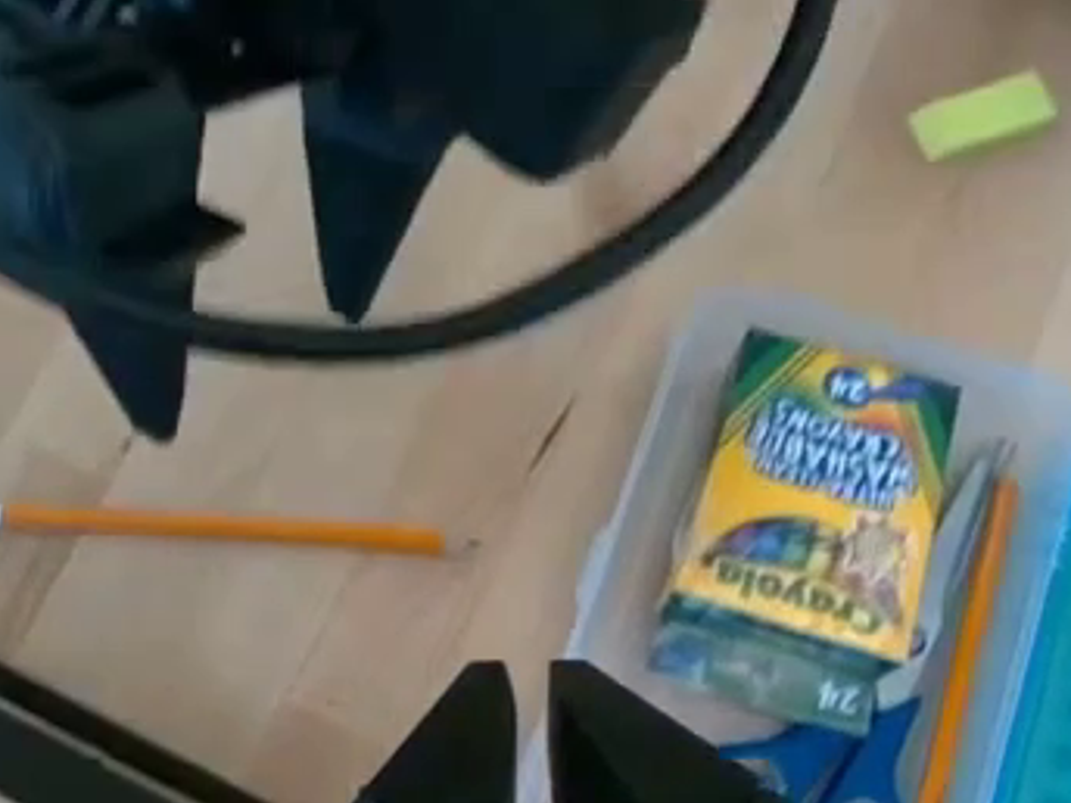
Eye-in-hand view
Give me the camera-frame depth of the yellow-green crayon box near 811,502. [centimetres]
about 31.1 cm

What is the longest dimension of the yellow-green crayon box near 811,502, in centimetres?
about 12.0 cm

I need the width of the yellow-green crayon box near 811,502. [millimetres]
about 73 mm

